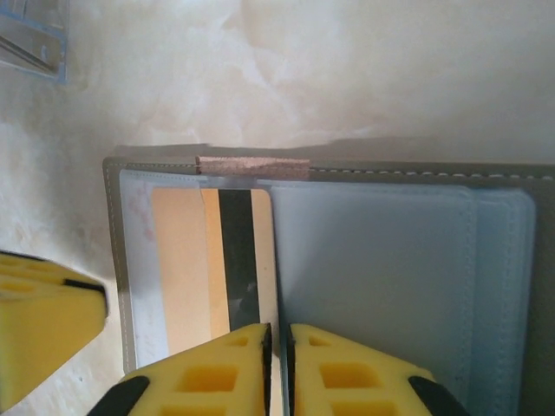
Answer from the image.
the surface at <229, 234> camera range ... 0.099 m
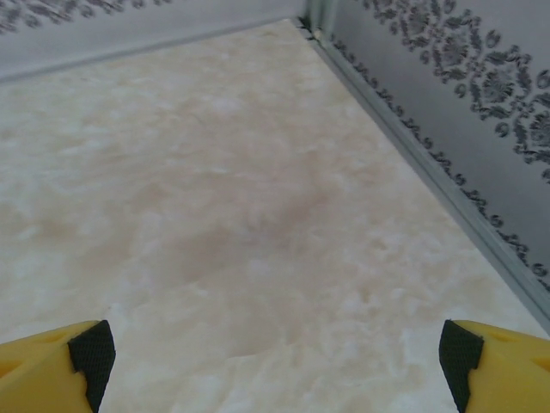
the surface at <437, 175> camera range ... 0.389 m
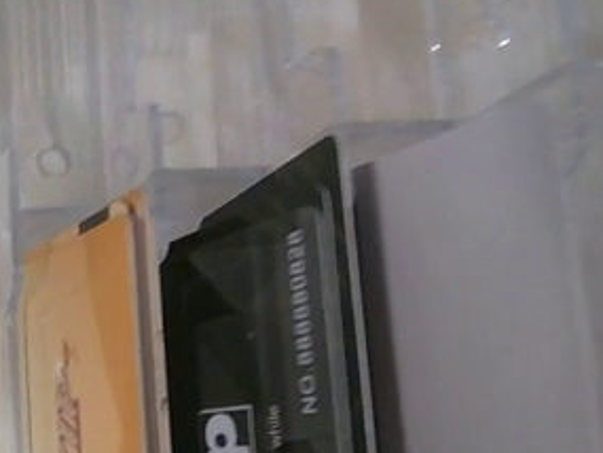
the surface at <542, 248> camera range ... 0.110 m
